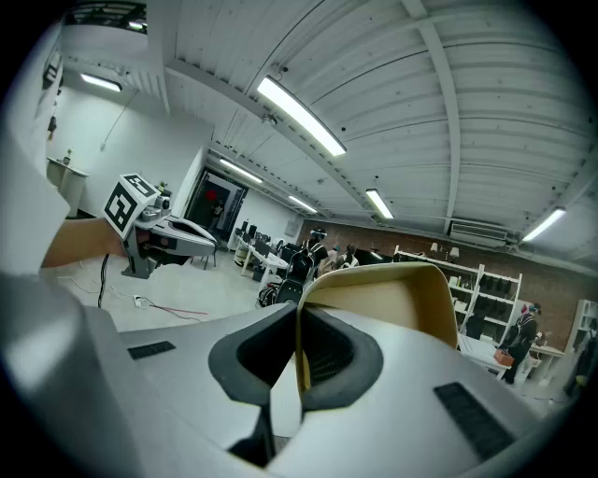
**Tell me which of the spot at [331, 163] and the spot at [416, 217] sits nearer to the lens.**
The spot at [331, 163] is closest.

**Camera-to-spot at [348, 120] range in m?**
About 1.50 m.

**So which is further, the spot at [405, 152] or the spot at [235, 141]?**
Farther: the spot at [235, 141]

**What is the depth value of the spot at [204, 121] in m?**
Approximately 2.21 m.

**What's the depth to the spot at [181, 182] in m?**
Roughly 2.32 m.

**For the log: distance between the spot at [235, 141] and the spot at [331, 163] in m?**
I'd say 2.33 m.

